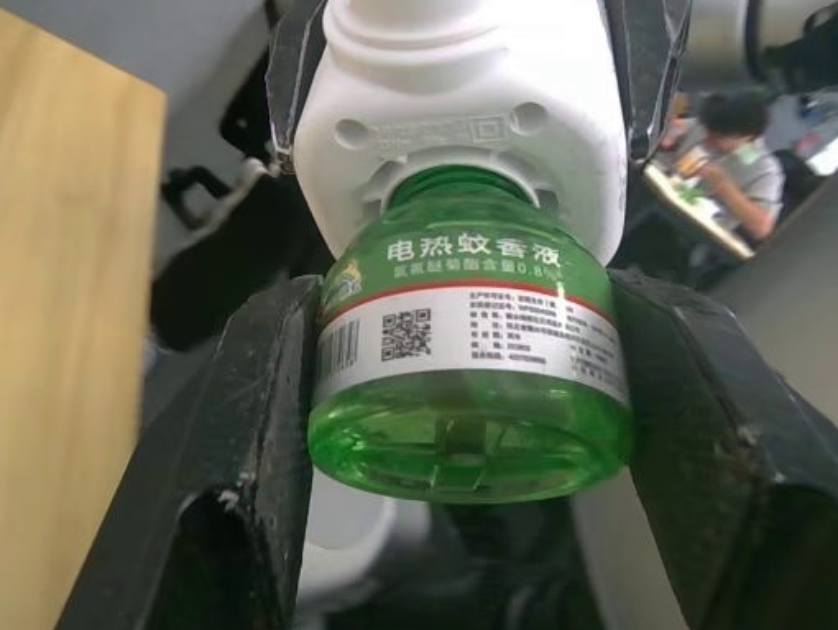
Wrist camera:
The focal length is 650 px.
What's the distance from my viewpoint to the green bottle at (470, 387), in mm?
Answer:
Around 69 millimetres.
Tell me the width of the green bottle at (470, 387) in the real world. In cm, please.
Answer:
Approximately 3.7 centimetres.
